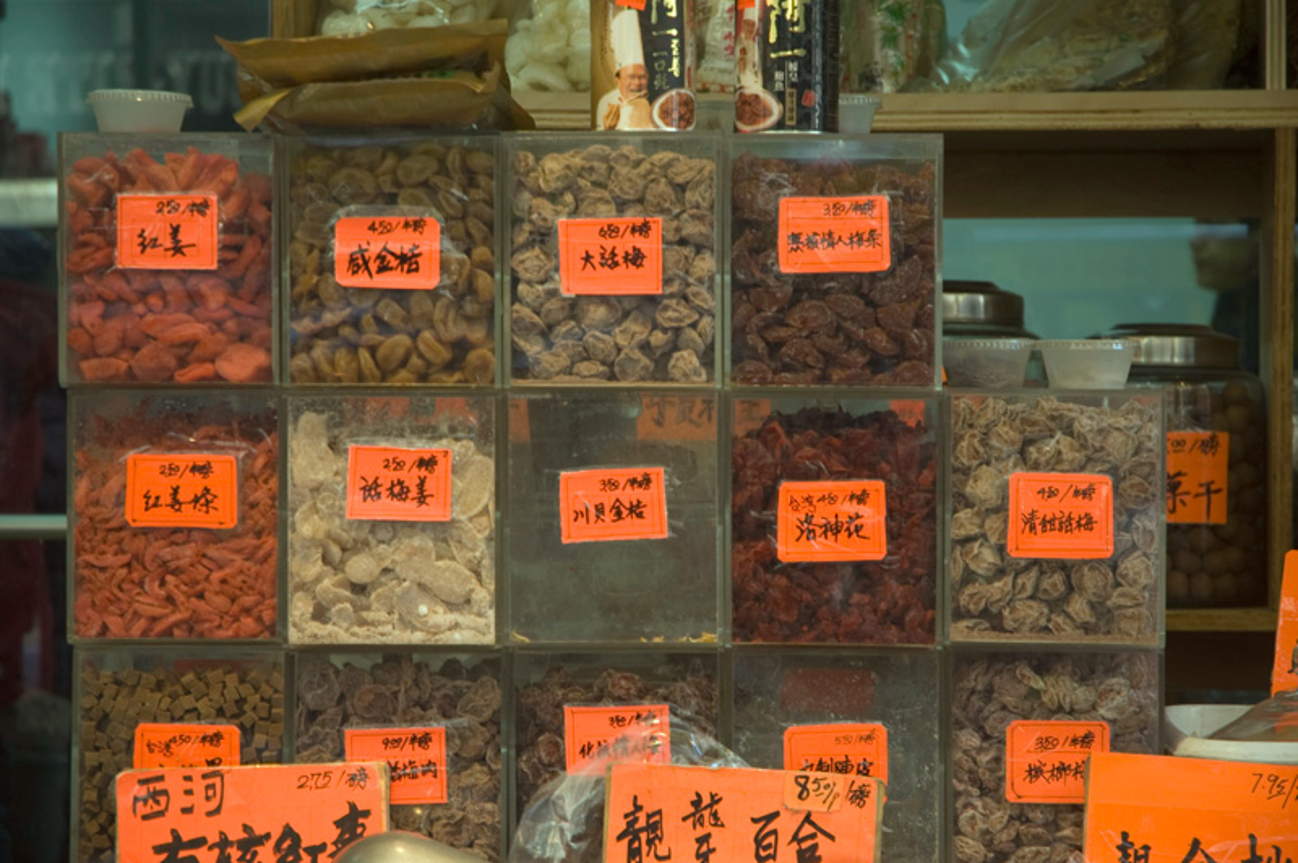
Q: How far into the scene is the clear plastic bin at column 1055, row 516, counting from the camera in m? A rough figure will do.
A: approximately 1.6m
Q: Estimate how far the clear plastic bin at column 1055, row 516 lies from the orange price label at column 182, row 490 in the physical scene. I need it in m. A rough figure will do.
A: approximately 0.8m
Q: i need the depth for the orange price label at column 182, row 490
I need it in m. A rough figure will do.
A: approximately 1.6m
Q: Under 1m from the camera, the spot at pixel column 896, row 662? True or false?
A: false
